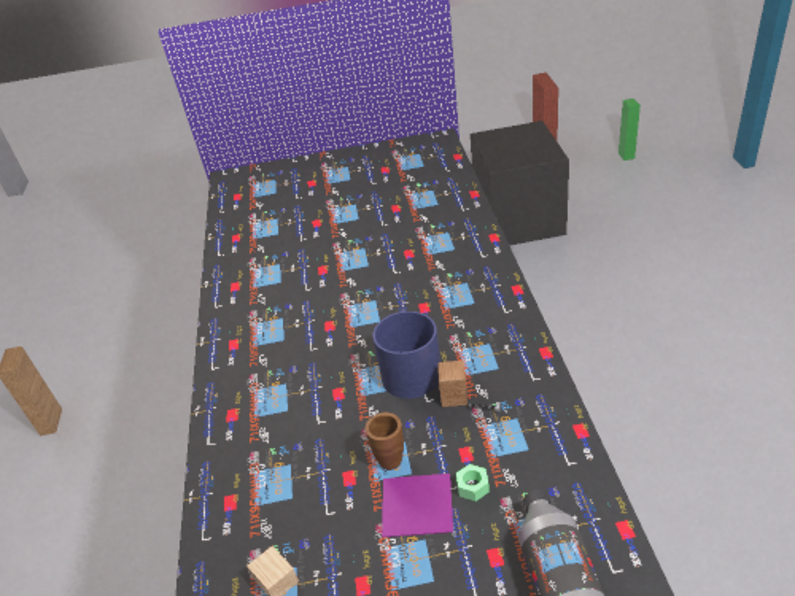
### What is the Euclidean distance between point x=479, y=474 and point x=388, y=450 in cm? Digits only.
12

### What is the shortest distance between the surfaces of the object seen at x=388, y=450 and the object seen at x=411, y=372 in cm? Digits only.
9

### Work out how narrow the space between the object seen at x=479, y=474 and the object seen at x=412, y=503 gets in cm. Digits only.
1

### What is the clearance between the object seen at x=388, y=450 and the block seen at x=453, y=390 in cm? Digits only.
9

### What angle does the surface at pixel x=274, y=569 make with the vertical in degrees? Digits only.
89

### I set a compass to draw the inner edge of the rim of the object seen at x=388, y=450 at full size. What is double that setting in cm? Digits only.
4

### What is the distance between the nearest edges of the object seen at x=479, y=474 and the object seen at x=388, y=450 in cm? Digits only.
8

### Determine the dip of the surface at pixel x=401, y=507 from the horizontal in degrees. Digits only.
0

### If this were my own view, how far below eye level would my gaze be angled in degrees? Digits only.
39

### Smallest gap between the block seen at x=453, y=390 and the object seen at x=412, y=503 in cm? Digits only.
12

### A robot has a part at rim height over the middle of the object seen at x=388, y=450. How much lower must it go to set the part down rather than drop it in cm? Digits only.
7

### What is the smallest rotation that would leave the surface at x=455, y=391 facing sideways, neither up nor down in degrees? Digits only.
0

